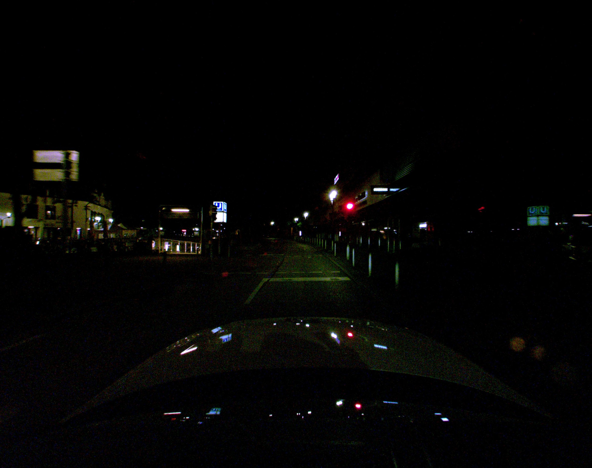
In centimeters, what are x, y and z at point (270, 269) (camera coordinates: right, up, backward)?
(-125, -154, -930)

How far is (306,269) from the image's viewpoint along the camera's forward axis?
367 inches

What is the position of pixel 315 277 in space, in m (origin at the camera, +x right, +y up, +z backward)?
(0.52, -1.52, -7.60)

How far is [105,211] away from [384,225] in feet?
202

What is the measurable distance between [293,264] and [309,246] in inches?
539

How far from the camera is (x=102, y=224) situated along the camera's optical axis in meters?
43.9

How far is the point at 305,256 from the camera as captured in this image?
46.8 ft

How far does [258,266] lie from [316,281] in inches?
159

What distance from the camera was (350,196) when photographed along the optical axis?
1991cm

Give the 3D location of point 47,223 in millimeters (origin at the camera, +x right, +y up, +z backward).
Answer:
(-37035, 1271, -32504)

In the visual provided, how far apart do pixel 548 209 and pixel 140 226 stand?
8178cm

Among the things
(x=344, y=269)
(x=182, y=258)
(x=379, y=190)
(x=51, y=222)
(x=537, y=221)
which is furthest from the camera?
(x=51, y=222)

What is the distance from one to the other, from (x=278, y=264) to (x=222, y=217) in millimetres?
7323

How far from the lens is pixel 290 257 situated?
45.9 ft

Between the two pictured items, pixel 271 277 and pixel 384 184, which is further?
pixel 384 184

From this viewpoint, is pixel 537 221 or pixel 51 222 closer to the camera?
pixel 537 221

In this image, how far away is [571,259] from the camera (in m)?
5.33

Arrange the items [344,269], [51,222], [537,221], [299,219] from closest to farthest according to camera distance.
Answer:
[537,221]
[344,269]
[51,222]
[299,219]

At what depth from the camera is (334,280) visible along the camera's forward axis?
7109 mm

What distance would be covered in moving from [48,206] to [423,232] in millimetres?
48239

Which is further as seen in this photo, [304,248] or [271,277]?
[304,248]

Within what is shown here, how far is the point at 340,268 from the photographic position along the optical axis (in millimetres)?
9500

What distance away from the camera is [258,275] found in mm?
8236
